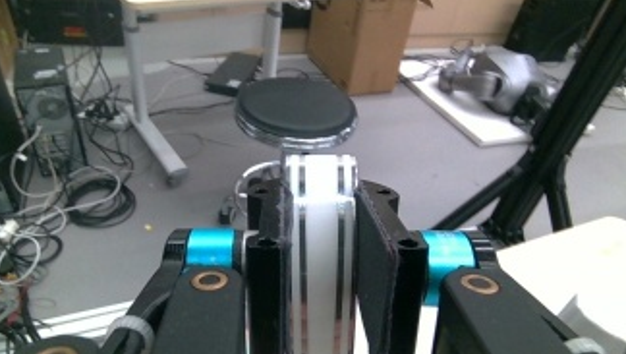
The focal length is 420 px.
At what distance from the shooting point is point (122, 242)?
1.20m

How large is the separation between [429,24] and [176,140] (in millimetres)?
1847

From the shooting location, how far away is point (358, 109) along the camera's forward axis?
2089 millimetres

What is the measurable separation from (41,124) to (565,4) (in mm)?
3039

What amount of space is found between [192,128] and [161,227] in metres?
0.59

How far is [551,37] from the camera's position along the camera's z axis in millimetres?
2960

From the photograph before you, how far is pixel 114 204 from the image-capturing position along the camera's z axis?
1.30m

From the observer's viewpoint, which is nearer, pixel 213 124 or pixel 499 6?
pixel 213 124

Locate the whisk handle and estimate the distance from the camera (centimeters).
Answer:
[317,285], 9.1 centimeters

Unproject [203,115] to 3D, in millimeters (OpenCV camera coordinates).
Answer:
(-486, -273, 1838)

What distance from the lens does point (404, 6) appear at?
6.611ft

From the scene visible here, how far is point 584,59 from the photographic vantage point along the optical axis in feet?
3.54

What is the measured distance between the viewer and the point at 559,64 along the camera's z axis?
3.05 m

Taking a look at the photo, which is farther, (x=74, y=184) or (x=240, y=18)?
(x=240, y=18)

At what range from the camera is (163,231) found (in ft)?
4.13

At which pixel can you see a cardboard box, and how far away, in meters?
[366, 24], 1.993 meters

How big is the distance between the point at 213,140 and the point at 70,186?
1.874ft

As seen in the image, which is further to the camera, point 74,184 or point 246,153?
point 246,153

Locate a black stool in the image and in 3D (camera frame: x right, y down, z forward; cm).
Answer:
[294, 113], at (-4.8, -15.8, 105.4)

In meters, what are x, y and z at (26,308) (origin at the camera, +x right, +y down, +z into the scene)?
(-0.716, 0.327, 0.970)
